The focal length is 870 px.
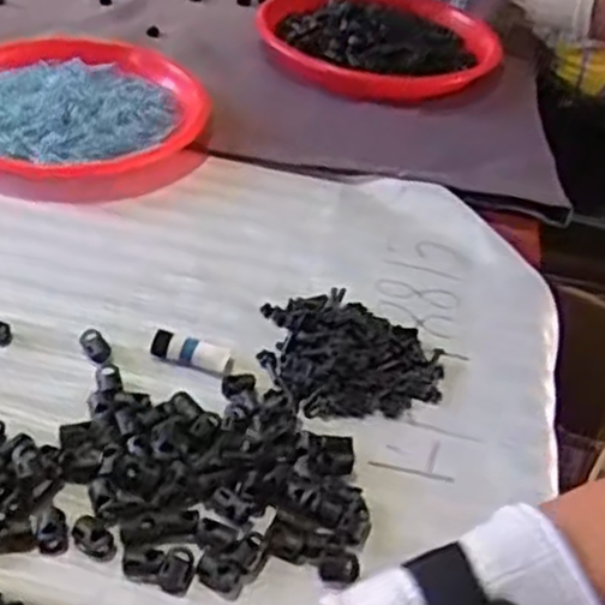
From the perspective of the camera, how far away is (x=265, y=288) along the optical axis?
584 millimetres

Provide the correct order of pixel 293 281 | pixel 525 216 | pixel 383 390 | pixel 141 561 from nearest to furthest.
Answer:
pixel 141 561 → pixel 383 390 → pixel 293 281 → pixel 525 216

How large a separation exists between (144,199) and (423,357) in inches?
9.86

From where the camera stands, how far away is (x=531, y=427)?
19.72 inches

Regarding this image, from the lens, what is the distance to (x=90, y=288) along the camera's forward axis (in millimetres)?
561

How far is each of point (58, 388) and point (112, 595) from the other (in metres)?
0.135

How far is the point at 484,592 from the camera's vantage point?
12.28 inches

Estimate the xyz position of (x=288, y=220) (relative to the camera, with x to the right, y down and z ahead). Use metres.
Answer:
(-0.010, -0.060, 0.636)

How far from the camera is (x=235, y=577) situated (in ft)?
1.346

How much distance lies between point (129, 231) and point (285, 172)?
0.450ft

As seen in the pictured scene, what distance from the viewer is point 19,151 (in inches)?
25.42

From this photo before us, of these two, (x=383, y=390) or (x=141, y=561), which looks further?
(x=383, y=390)

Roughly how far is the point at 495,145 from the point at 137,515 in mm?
435

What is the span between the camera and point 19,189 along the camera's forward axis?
63.8 centimetres

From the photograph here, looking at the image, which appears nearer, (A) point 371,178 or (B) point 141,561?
(B) point 141,561

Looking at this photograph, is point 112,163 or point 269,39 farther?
point 269,39

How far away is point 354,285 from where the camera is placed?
0.581 m

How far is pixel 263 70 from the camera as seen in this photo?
0.781m

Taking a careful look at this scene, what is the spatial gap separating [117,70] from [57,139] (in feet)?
0.393

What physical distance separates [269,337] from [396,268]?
0.111 metres

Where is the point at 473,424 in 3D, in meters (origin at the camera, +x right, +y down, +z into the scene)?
(0.098, 0.070, 0.502)

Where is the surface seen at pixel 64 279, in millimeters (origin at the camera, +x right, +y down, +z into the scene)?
(-157, -15, 567)

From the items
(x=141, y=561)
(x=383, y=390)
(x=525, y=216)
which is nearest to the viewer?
(x=141, y=561)
